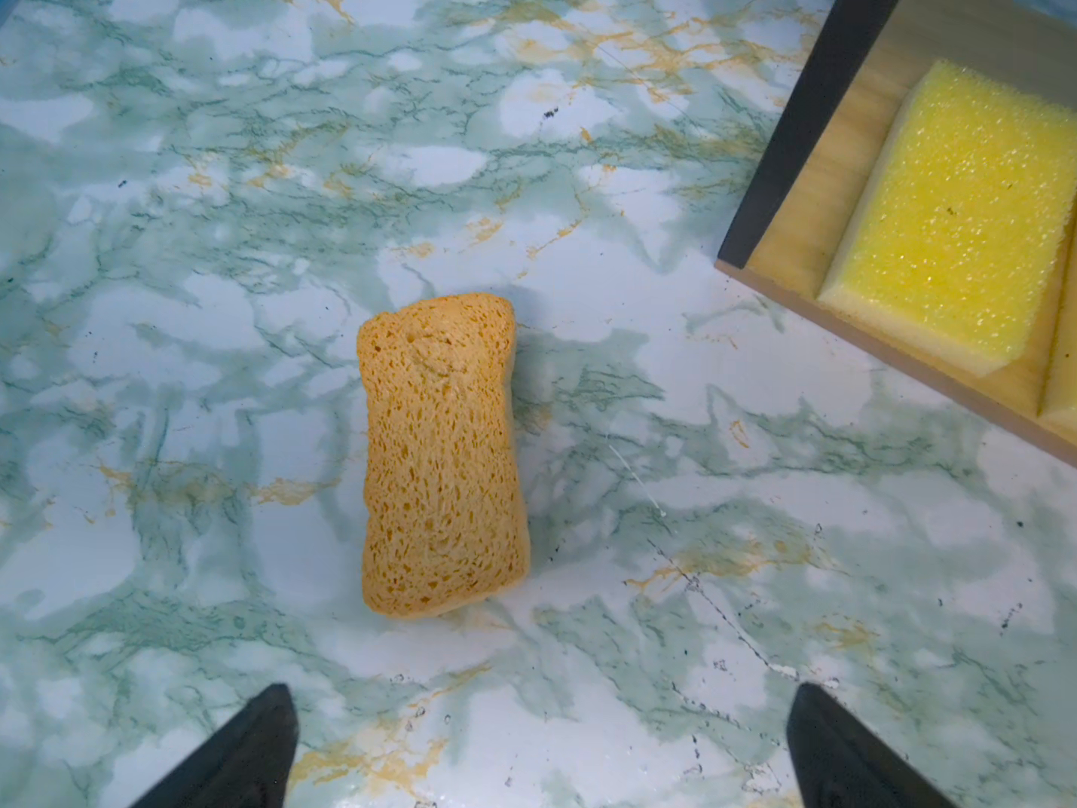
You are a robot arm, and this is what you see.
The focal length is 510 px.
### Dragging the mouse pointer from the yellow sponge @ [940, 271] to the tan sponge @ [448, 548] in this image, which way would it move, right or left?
Left.

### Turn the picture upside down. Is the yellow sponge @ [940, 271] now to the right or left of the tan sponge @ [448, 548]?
Left.

